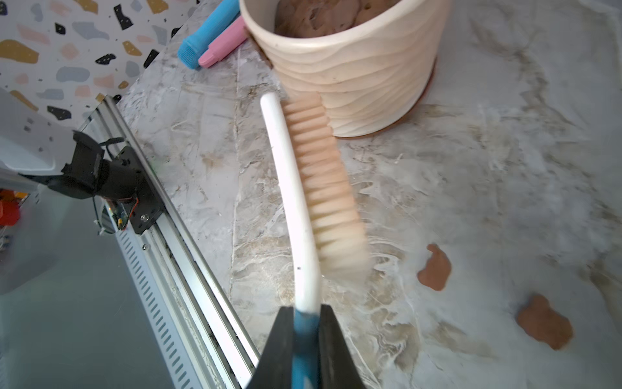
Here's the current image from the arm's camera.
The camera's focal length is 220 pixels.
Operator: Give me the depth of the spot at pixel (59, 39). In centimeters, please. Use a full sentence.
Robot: In camera coordinates, the spot at pixel (59, 39) has a depth of 47.1 cm.
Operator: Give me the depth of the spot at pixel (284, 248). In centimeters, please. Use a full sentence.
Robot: In camera coordinates, the spot at pixel (284, 248) has a depth of 31.4 cm.
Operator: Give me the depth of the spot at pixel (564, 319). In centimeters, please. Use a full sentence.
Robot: In camera coordinates, the spot at pixel (564, 319) has a depth of 20.7 cm.
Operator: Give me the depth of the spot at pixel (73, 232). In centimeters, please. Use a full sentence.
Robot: In camera coordinates, the spot at pixel (73, 232) has a depth of 47.6 cm.
